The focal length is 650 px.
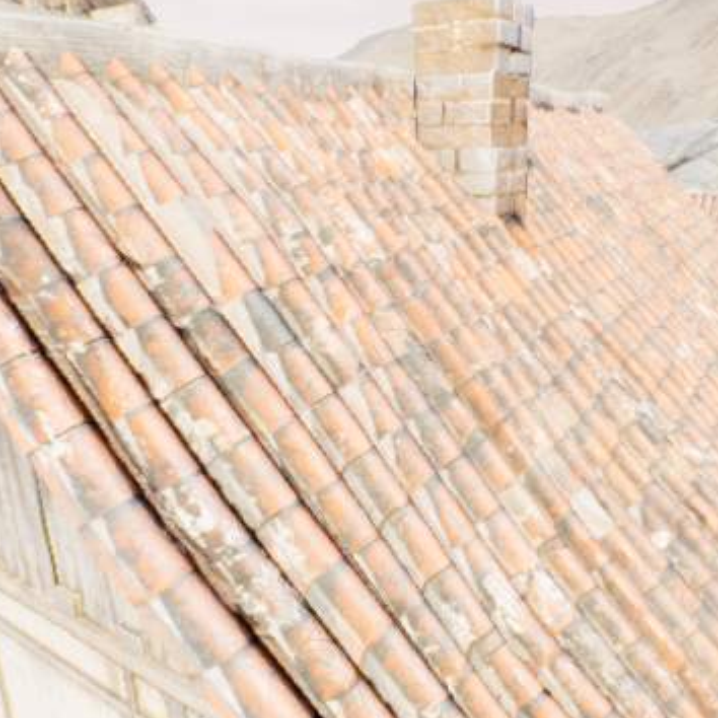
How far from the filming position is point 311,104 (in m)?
3.36

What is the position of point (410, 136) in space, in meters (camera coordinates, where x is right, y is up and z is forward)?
(0.31, 1.29, 3.73)

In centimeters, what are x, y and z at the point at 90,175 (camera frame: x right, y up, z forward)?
(-85, 59, 215)

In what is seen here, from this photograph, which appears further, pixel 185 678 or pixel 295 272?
pixel 185 678

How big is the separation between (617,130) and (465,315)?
5.53 meters

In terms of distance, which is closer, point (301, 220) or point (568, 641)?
point (568, 641)

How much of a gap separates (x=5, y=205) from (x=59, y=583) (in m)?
2.71

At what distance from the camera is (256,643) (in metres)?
1.53

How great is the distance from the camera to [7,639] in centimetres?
489

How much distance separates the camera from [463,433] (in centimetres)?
245

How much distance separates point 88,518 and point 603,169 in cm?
552

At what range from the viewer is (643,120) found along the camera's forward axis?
234 ft

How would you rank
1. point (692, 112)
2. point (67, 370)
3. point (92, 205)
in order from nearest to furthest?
point (67, 370)
point (92, 205)
point (692, 112)

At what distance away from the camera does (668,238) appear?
579 centimetres

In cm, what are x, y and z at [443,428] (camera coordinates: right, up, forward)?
(31, -25, 233)

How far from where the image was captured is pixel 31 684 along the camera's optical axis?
486 centimetres

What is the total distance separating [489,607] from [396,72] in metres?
3.29

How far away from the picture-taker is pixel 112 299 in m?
1.92

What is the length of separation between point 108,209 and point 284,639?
4.61 feet

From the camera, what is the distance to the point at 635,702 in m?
2.10

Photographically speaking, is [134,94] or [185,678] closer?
[134,94]

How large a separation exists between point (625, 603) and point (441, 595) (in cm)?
90

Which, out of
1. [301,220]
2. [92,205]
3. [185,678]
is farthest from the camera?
[185,678]
